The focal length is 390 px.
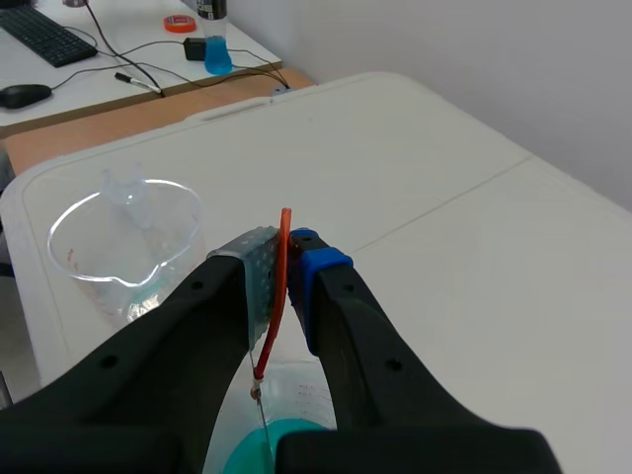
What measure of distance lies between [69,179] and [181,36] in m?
0.90

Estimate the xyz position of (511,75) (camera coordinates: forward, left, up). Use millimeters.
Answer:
(591, -292, 246)

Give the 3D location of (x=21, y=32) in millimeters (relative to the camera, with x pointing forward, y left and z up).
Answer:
(1019, 803, 542)

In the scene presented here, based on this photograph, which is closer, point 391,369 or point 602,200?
point 391,369

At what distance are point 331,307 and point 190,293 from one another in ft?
0.10

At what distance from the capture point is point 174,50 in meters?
1.04

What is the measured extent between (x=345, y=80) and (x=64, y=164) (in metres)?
0.38

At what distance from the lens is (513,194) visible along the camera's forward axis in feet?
1.44

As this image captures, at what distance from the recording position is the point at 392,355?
0.07 m

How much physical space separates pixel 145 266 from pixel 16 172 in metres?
0.56

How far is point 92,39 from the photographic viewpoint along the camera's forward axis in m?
1.04

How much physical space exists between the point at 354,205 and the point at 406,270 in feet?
0.30

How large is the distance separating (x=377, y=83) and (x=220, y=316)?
0.56 metres

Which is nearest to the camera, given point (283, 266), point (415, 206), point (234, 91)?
point (283, 266)

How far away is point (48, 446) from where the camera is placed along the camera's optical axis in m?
0.04

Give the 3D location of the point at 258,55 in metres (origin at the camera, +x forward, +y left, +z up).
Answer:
(1.055, 0.174, 0.491)

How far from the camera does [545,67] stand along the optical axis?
54.6 centimetres

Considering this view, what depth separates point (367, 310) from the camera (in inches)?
3.18

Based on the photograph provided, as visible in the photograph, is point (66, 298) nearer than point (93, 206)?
No

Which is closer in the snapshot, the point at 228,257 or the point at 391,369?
the point at 391,369

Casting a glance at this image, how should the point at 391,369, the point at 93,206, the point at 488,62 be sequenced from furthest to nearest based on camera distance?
the point at 488,62 > the point at 93,206 > the point at 391,369

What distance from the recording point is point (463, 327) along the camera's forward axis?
323 mm

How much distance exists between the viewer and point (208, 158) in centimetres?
43.0
